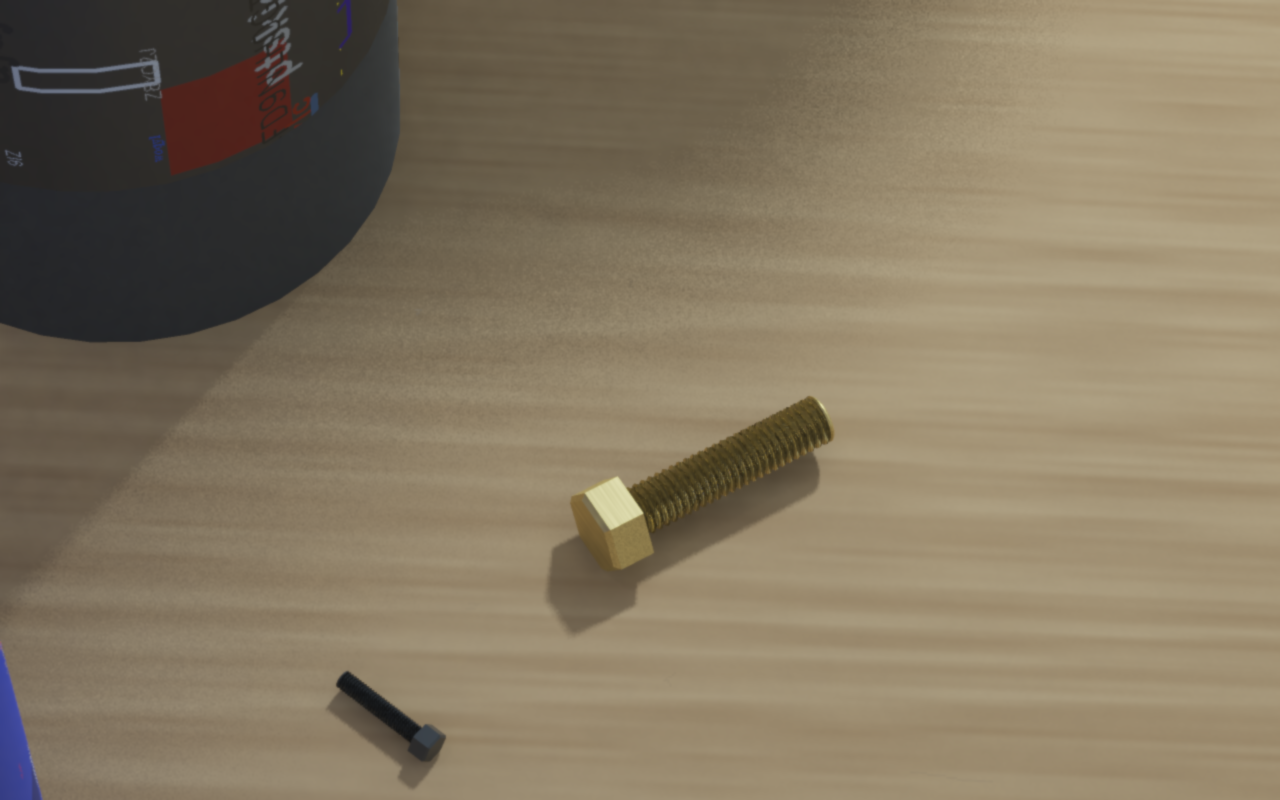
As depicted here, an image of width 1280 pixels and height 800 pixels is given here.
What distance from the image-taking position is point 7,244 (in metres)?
0.481

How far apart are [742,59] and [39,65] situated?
0.448 feet

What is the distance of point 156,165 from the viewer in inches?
18.26

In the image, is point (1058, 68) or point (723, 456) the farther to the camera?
point (1058, 68)

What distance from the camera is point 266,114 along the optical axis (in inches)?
18.35

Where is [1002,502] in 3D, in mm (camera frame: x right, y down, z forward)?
(55, 16, 492)

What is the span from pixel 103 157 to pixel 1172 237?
0.173m

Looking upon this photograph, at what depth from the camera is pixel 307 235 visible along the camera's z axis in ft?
1.636

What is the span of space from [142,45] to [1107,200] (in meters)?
0.166

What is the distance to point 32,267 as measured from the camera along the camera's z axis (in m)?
0.485

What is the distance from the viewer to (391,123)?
512 mm

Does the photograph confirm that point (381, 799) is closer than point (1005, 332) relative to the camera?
Yes

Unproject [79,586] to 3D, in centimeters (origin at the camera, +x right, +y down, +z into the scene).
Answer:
(-8.3, 2.7, 47.8)

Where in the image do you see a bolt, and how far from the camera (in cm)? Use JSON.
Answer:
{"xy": [693, 483], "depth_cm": 48.1}

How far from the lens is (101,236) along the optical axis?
47.6 cm

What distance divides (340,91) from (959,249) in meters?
0.105

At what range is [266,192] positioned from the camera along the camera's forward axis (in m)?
0.481

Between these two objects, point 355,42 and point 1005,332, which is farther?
point 1005,332
